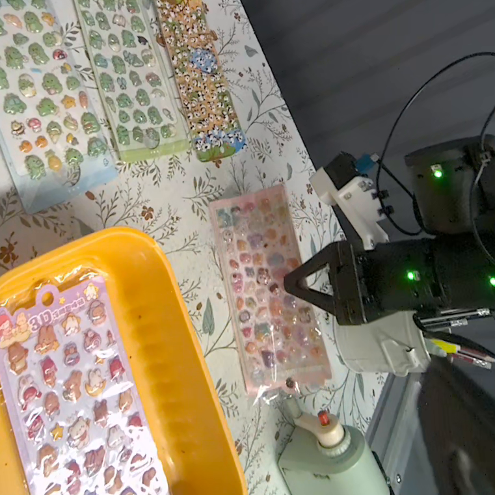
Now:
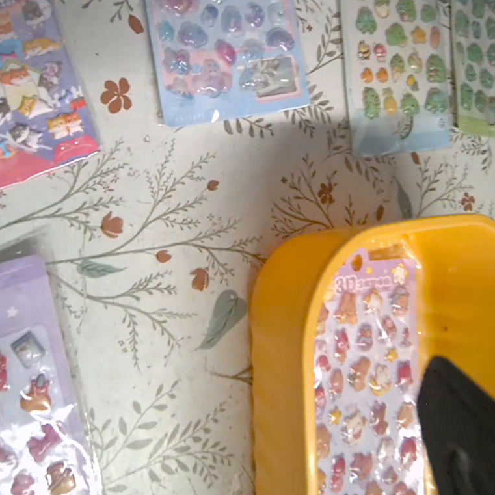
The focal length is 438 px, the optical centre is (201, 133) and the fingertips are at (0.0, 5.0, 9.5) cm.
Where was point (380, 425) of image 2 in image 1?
[105, 418]
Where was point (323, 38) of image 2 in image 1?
out of view
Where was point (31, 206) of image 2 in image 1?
out of view
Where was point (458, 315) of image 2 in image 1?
[144, 302]
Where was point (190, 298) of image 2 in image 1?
out of view
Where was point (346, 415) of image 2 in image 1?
[68, 426]
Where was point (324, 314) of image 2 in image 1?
[21, 353]
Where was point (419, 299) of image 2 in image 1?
[115, 303]
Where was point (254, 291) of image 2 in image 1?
out of view
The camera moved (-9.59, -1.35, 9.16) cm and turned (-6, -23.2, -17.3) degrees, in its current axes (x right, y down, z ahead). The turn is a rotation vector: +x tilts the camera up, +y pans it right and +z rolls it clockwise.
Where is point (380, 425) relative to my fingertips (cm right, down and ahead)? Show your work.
In image 1: (105, 418)
Lens distortion: small
With the camera's turn undone = (105, 418) rotated by (6, 23.2, 17.3) degrees = (216, 336)
Parallax in x = 216 - 380 = -164 px
Pixels from centre = 216 - 201 = 15 px
Depth = (focal length × move right - pixels from centre × move ahead) / parallax = (438 × (-9.59) - 15 × 9.16) / (-164) = (-4200.42 - 137.4) / (-164) = -4337.82 / (-164) = 26.5 cm
Right of the camera ≈ 10.9 cm
Down from the camera ≈ 16.6 cm
Offset = (right, down, depth) - fingertips = (10.9, 16.6, 26.5) - (0.0, 5.0, 9.5) = (10.9, 11.6, 17.0) cm
Between the fingers? no
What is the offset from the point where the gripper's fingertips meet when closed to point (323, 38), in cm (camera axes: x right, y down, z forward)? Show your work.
In image 1: out of view, so can't triangulate
Depth by eye ≈ 28.2 cm
Right of the camera ≈ 7.9 cm
Down from the camera ≈ -5.7 cm
Offset = (right, down, depth) - fingertips = (7.9, -5.7, 28.2) - (0.0, 5.0, 9.5) = (7.9, -10.7, 18.7) cm
Between the fingers? no
